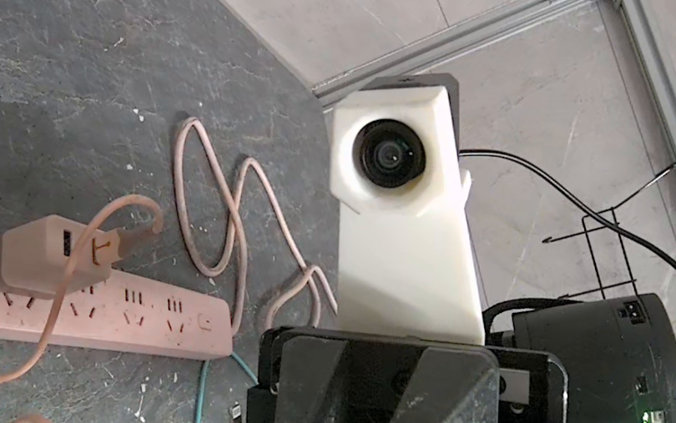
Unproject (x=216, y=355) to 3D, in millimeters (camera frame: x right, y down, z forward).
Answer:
(-97, 107, 431)

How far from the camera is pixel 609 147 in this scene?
820 mm

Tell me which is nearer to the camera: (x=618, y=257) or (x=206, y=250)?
(x=206, y=250)

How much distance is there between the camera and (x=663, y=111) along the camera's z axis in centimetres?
78.1

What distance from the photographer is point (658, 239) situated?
774mm

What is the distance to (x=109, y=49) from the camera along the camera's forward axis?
1.483 ft

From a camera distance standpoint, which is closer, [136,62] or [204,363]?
[204,363]

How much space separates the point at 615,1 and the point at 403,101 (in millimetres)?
824

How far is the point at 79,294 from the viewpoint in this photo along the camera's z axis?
1.027 ft

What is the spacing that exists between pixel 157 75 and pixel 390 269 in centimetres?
39.6

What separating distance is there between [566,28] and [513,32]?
7.3 cm

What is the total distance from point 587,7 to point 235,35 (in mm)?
525

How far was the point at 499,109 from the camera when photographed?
0.891 meters

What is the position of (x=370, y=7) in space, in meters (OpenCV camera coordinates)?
(0.043, -0.267, 0.818)

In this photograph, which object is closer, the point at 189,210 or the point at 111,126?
the point at 111,126

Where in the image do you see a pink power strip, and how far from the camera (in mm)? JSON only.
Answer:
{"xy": [92, 309], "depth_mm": 319}

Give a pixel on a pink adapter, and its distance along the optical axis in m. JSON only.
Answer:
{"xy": [46, 263], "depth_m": 0.249}

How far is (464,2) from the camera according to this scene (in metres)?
0.859

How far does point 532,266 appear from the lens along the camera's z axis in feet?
2.712
